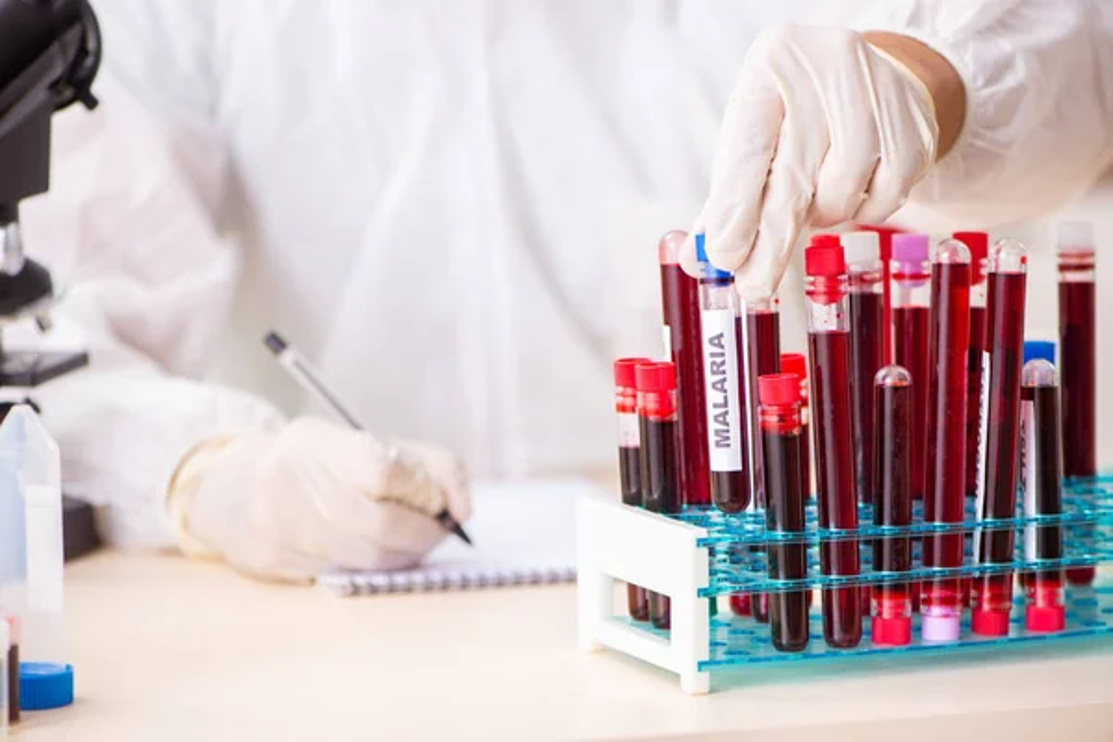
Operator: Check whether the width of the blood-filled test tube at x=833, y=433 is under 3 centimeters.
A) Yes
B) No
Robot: A)
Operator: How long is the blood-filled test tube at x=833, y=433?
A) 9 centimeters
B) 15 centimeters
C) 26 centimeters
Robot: B)
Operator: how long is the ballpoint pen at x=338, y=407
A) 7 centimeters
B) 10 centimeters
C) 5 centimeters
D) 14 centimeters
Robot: D)
